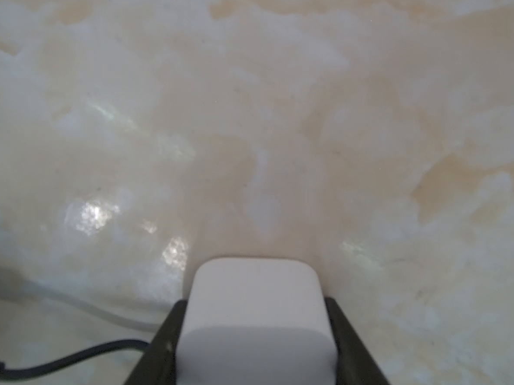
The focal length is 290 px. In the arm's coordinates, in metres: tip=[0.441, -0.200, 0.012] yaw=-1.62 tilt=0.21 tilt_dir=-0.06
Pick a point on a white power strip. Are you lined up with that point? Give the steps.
White power strip: pixel (257, 330)
Going straight down, the gripper lands at: (256, 316)
Offset right in the picture ≈ -0.001 m
Offset up in the picture ≈ 0.017 m (as if seen from straight overhead; perspective puts the point's pixel below the landing spot)
Picture right, in the arm's axes = (cos(yaw), sin(yaw)) = (cos(-1.62), sin(-1.62)) = (-0.049, -0.999)
Picture up, in the arm's axes = (-sin(yaw), cos(yaw)) = (0.999, -0.049)
Move = offset right × picture right + offset up × picture up = -0.001 × (-0.049, -0.999) + 0.017 × (0.999, -0.049) = (0.017, 0.000) m
New position = tip + move = (0.441, -0.200) + (0.017, 0.000) = (0.458, -0.200) m
Distance to move = √(0.017² + 0.000²) = 0.017 m
Lined up (within 0.02 m)? 0.017 < 0.02, so yes
